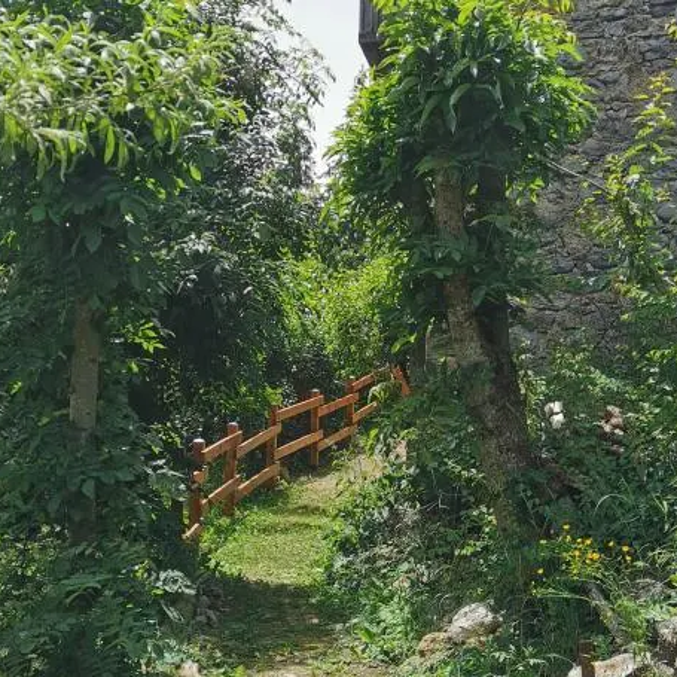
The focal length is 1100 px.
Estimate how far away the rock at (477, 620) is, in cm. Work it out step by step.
Endpoints: (445, 631), (501, 616)
Actual size ~ 29.6 cm
Apparent size = sqrt((501 - 445)**2 + (631 - 616)**2) = 58 px
Depth = focal length * actual size / apparent size = 1100 * 29.6 / 58 = 561.4 cm
